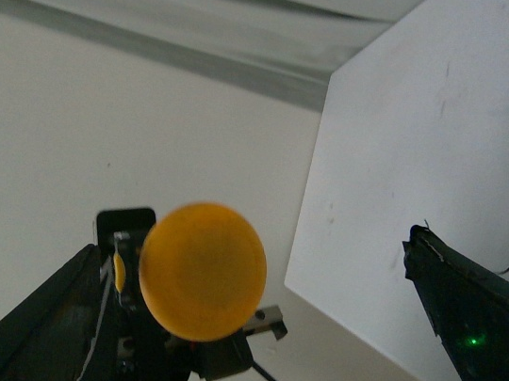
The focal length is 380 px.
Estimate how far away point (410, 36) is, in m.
0.557
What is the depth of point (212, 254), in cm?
10.9
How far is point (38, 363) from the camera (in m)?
0.069
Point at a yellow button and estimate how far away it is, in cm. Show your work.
Pixel: (202, 275)
Opposite edges: (203, 203), (203, 341)
Size in pixels = 341 - 203 = 138 px
Physical size ≈ 3.9 cm
Depth = focal length × physical size / size in pixels = 380 × 3.9 / 138 = 10.7 cm
